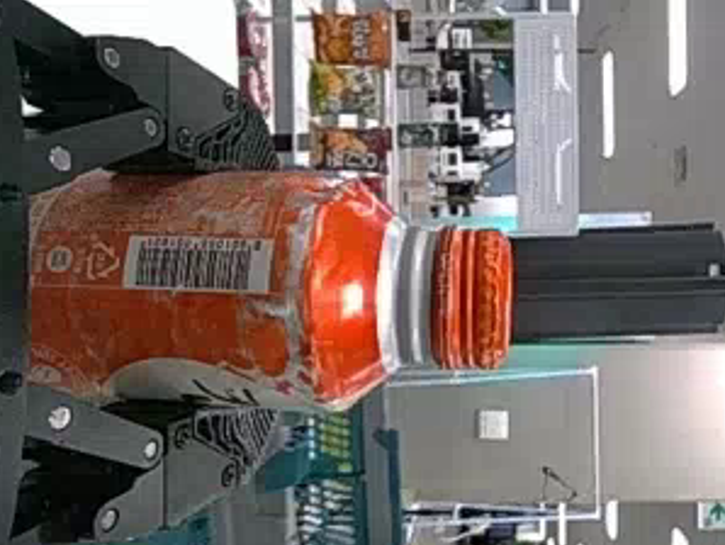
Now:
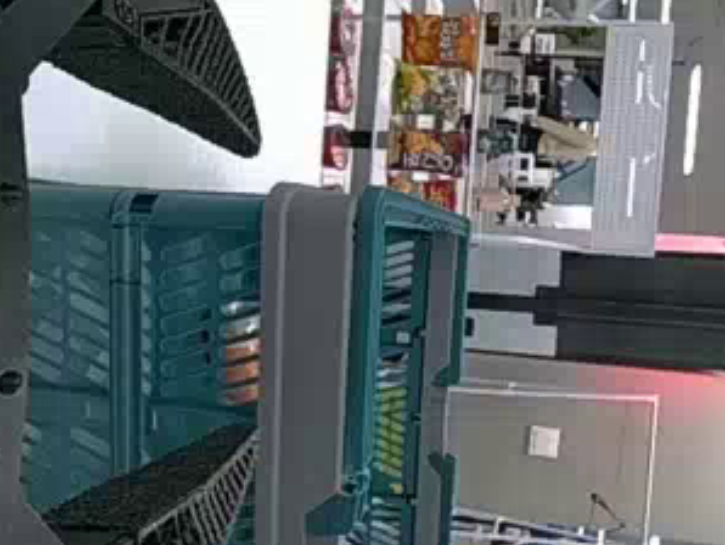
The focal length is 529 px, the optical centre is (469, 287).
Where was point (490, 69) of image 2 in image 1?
[404, 64]
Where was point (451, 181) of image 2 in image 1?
[378, 178]
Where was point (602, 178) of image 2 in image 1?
[523, 166]
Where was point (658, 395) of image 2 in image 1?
[595, 367]
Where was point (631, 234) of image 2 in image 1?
[557, 217]
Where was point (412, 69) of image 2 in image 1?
[327, 69]
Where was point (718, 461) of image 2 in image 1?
[656, 422]
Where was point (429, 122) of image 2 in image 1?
[350, 121]
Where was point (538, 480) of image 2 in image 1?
[492, 463]
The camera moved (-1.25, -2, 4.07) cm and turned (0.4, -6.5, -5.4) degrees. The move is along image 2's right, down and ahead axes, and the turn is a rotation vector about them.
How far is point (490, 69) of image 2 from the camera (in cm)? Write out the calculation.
Match in image 1: (404, 64)
Lens distortion: small
Corrected for the turn = (404, 64) rotated by (-0.4, 6.5, 5.4) degrees = (485, 67)
Parallax in x = 485 - 490 = -5 px, too small to triangulate
Depth by eye: about 140.5 cm
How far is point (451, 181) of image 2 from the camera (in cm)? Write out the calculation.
Match in image 1: (378, 178)
Lens distortion: small
Corrected for the turn = (378, 178) rotated by (-0.4, 6.5, 5.4) degrees = (449, 178)
Parallax in y = 178 - 181 = -3 px, too small to triangulate
Depth by eye: about 163.0 cm
